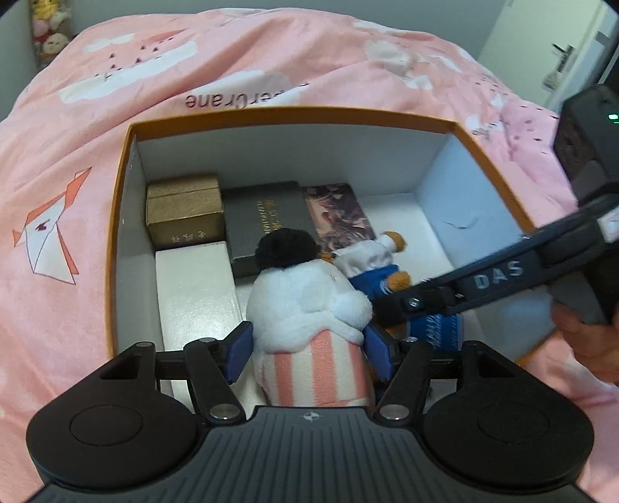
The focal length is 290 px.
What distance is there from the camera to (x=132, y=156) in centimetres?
15.5

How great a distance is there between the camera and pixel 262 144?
0.689 feet

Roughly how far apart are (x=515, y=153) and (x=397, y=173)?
1.046 feet

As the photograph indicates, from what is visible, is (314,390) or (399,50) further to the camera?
(399,50)

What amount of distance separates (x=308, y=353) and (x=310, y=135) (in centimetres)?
16.8

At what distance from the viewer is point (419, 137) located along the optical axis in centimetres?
25.0

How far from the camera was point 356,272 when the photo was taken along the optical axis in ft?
0.657

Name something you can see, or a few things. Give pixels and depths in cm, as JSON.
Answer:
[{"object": "white box", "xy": [195, 283], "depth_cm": 19.5}, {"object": "orange-rimmed box", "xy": [294, 117], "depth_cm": 19.7}, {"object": "pink quilt", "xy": [231, 65], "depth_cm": 32.7}, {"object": "black box", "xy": [266, 223], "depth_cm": 23.1}, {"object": "gold box", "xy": [183, 210], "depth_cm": 19.1}, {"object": "white plush toy", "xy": [305, 298], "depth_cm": 13.6}]

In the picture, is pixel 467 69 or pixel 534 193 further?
pixel 467 69

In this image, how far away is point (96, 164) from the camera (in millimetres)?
231

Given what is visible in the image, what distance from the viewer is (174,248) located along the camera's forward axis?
20.5 cm

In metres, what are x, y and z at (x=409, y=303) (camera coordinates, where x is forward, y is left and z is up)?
(0.147, -0.053, -0.024)

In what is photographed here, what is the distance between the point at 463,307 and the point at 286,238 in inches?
3.65

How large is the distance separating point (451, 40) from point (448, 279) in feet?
8.039

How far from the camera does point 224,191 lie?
0.778 ft

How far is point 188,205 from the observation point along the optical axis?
19.4 cm

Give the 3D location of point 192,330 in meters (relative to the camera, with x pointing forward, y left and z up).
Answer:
(0.179, 0.079, -0.048)

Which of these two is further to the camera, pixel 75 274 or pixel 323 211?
pixel 323 211
